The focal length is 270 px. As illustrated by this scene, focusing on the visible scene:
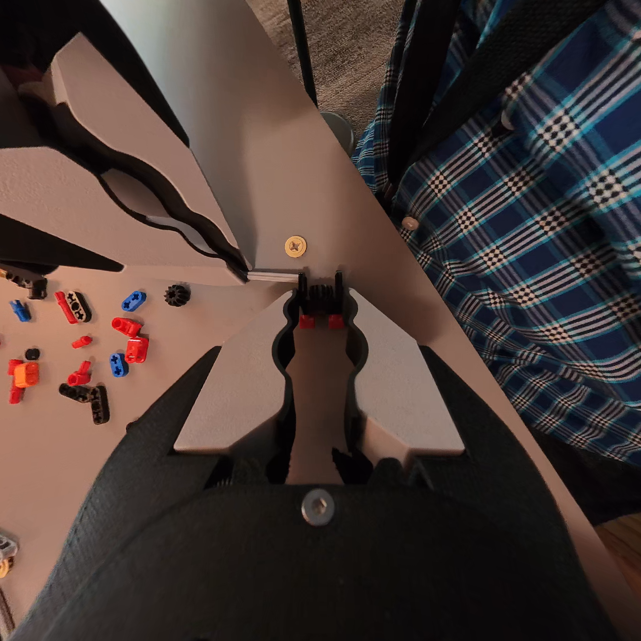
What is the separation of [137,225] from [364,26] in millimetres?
1416

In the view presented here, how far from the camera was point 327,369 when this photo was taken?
0.15 m

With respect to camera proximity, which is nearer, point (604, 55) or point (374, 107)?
point (604, 55)

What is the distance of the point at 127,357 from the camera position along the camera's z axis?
0.16 meters

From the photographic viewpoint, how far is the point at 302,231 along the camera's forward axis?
0.16m

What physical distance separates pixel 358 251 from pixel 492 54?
0.09 m

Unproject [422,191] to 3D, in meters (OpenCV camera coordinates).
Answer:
(0.049, -0.062, 0.129)

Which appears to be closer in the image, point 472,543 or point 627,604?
point 472,543

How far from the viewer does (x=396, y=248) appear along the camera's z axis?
6.13 inches

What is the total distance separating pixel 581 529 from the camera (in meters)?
0.13

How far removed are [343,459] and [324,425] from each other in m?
0.02

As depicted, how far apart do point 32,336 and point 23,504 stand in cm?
10.7

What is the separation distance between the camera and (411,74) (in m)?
0.10

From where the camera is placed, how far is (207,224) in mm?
130

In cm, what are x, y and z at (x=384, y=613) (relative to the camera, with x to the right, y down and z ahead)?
(0.9, 4.2, 3.8)

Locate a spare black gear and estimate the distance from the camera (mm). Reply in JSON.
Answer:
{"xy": [177, 294], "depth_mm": 163}

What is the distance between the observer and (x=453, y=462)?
0.198 feet

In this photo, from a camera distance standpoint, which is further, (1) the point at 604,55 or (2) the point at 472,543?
(1) the point at 604,55
